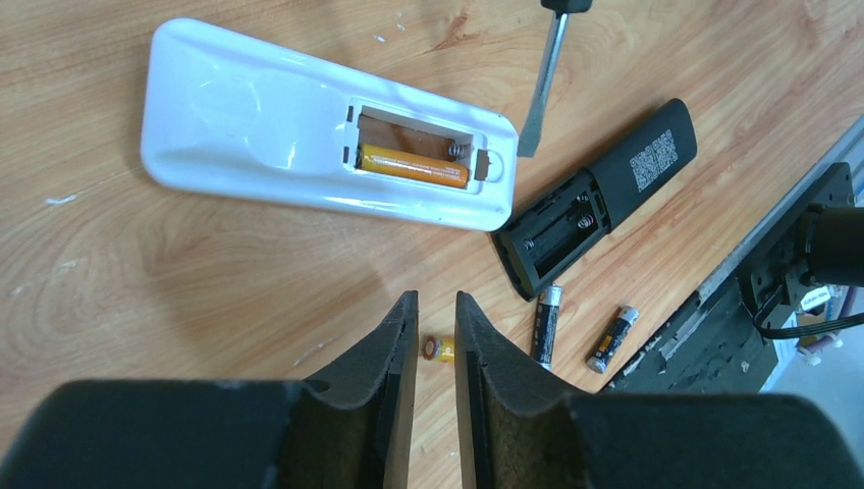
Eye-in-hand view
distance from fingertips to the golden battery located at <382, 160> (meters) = 0.05
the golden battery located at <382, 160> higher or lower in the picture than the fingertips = higher
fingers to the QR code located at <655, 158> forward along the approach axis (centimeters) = 11
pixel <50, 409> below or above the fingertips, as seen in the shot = below
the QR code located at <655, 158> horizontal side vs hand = right
